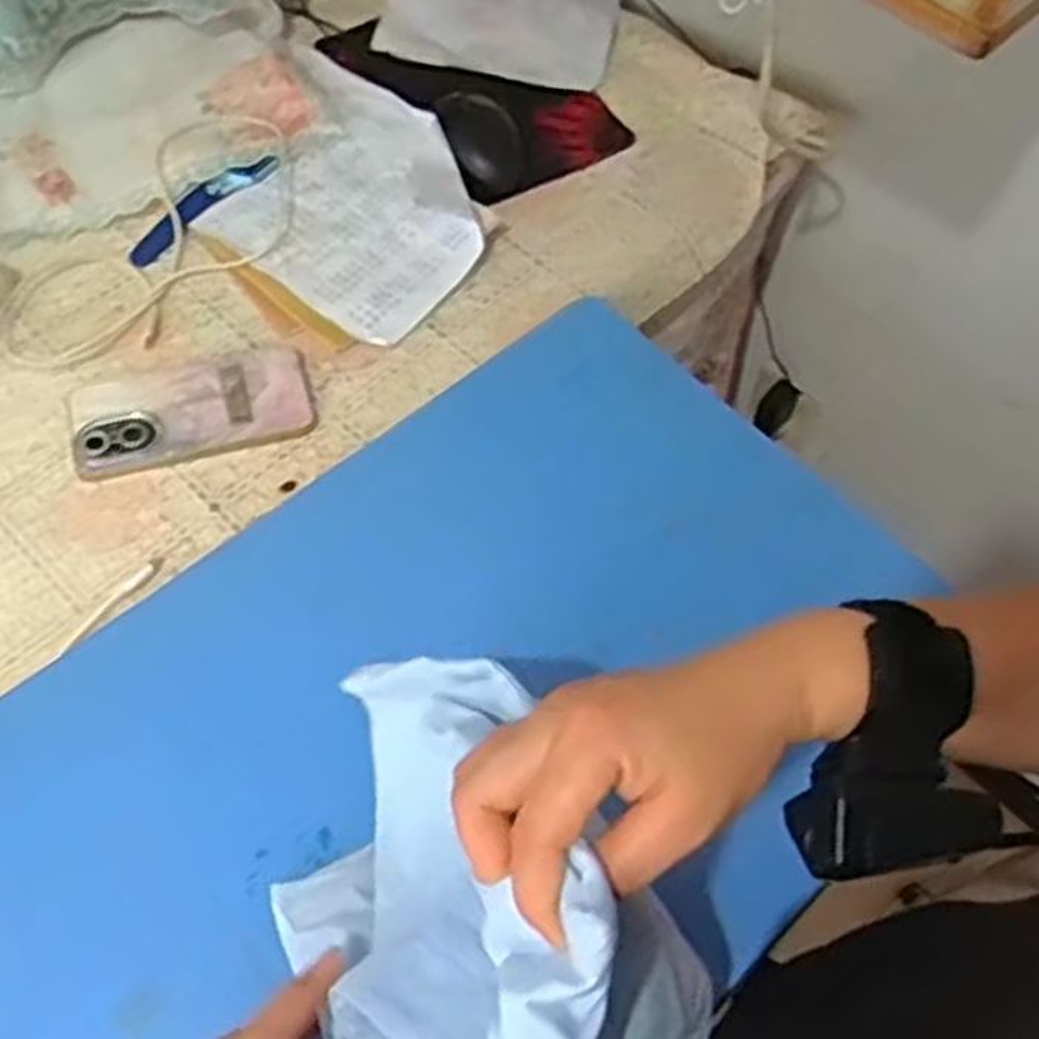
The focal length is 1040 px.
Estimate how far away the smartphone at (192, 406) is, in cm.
73.4
